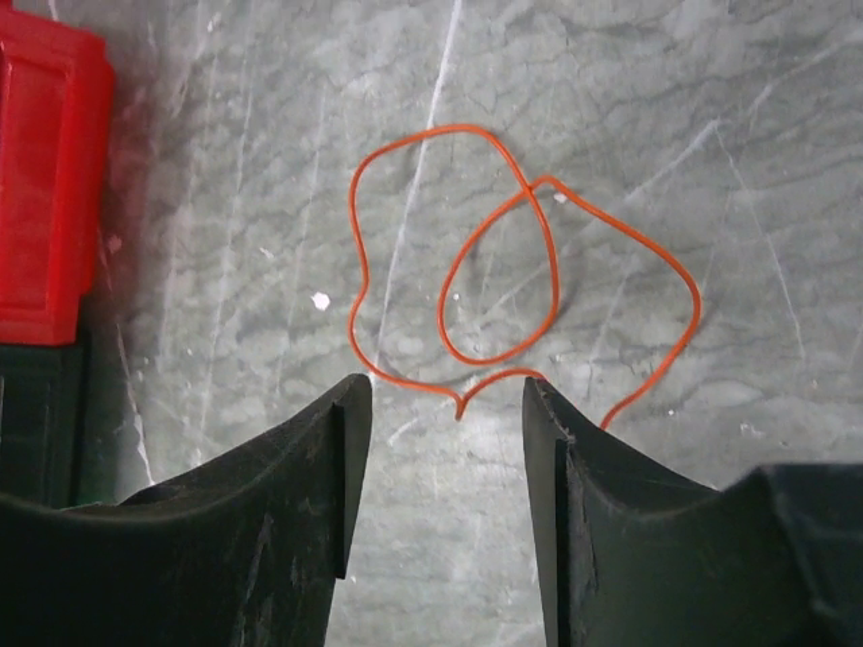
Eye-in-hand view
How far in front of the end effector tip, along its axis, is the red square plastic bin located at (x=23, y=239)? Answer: about 0.080 m
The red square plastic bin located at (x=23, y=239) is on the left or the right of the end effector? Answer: left
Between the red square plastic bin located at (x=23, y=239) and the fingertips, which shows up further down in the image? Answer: the fingertips
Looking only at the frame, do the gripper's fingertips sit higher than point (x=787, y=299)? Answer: no
